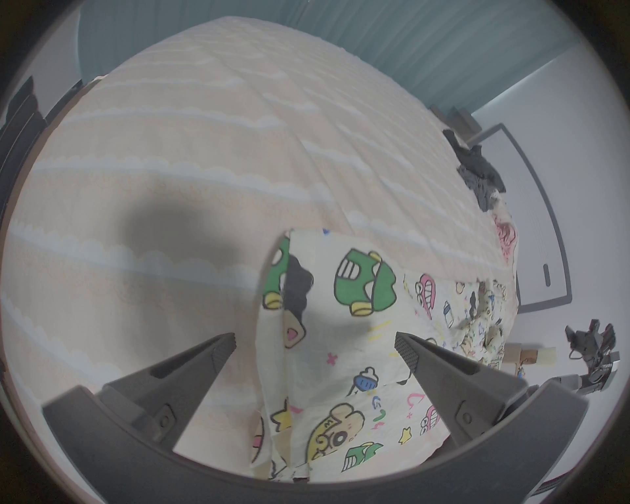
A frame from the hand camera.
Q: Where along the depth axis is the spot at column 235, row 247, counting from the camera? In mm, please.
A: Roughly 111 millimeters.
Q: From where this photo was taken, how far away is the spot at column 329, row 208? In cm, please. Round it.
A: Roughly 15 centimeters.
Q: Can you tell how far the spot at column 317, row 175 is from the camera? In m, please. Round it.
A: Roughly 0.15 meters.
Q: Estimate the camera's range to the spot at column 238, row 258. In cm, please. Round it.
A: Roughly 11 centimeters.
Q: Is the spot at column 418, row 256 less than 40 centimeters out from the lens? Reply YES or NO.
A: YES.
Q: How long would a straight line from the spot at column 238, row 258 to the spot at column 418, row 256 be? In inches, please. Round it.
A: Roughly 8 inches.
